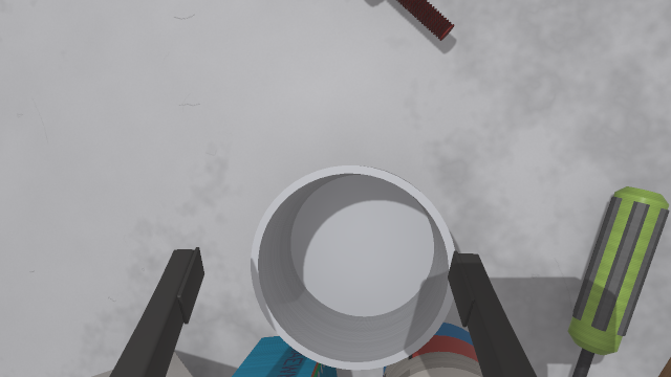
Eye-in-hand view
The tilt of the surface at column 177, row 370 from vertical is 0 degrees.
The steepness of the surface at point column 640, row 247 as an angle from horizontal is 8 degrees.
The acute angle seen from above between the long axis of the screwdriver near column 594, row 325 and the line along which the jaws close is 76 degrees.
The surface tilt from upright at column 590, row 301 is 37 degrees.
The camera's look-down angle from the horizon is 81 degrees.
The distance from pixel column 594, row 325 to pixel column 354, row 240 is 4 inches.
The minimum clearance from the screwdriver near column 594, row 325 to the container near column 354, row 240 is 2 inches.
